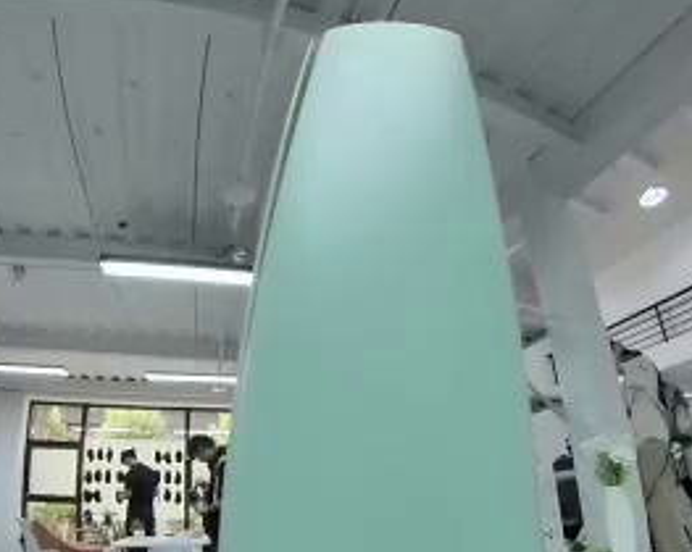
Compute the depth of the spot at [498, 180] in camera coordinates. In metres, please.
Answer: about 2.534 metres
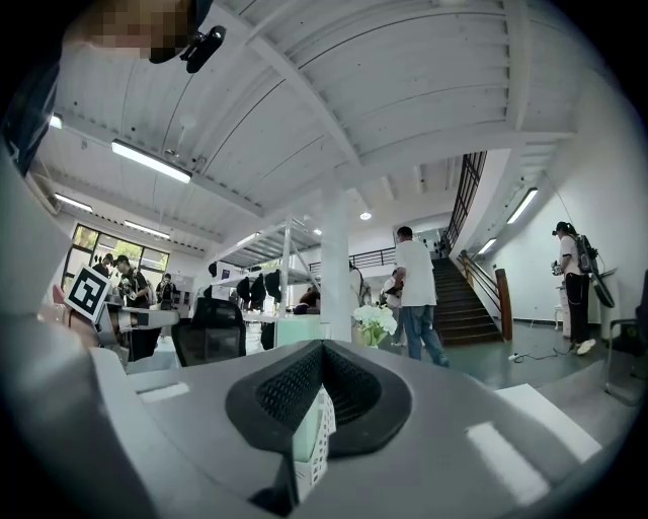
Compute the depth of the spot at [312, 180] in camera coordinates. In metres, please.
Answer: about 2.033 metres
